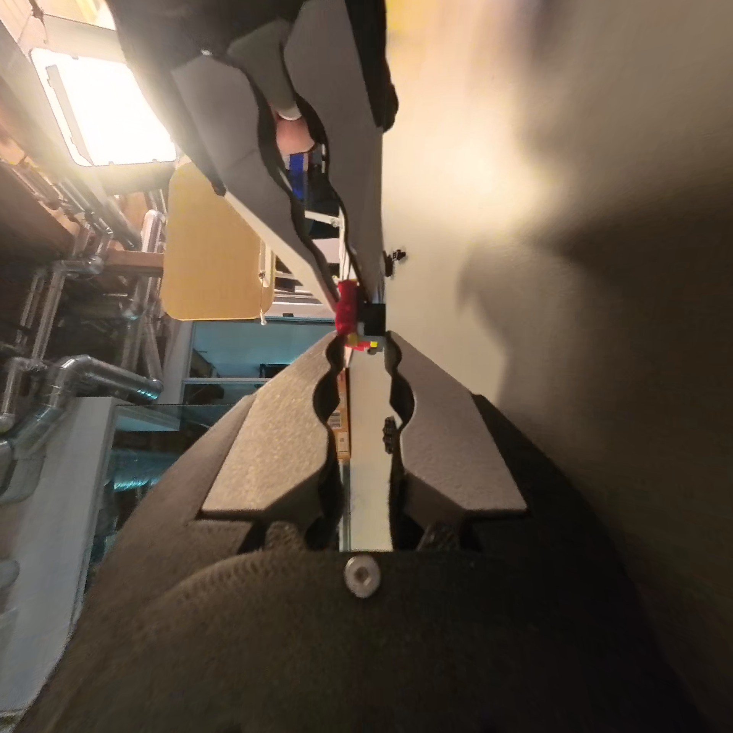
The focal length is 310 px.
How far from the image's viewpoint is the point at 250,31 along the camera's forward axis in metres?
0.11

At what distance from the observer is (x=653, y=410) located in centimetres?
6.5

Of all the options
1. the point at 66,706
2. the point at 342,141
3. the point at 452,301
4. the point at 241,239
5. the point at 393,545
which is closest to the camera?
the point at 66,706

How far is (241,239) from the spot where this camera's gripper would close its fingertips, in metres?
0.58

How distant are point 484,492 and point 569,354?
0.05 m

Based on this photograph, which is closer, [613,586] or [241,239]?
[613,586]

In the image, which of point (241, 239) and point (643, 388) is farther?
point (241, 239)

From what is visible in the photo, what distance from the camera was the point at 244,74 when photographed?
108mm

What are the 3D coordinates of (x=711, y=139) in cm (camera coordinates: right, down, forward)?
(6.4, -4.2, 5.7)

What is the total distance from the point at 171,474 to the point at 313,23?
147 mm

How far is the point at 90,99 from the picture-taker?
71.8 cm

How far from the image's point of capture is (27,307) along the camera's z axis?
242.5cm

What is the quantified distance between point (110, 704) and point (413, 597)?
4.1cm

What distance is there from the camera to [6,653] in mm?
2011

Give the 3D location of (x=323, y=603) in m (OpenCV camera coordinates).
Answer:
(-0.007, 0.036, 0.047)

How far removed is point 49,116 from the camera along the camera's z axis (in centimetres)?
214.8

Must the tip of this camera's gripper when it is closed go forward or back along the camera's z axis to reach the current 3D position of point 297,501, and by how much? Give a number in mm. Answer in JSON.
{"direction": "back", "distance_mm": 86}

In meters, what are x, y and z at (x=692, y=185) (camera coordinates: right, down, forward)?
(0.064, -0.035, 0.060)

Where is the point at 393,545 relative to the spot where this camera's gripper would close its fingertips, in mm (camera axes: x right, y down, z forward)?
(20, 153, 85)

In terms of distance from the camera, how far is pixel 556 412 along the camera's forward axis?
0.298ft

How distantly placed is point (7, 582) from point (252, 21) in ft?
11.27

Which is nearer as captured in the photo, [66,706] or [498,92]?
[66,706]

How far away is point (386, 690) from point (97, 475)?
325.5cm

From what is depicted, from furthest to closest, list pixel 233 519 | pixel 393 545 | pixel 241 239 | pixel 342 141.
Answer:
pixel 241 239 > pixel 393 545 > pixel 342 141 > pixel 233 519

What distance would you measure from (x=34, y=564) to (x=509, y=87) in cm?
349.0

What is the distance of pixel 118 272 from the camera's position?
9.497ft

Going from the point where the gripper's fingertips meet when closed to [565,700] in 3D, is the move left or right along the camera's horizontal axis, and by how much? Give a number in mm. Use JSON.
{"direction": "right", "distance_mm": 25}
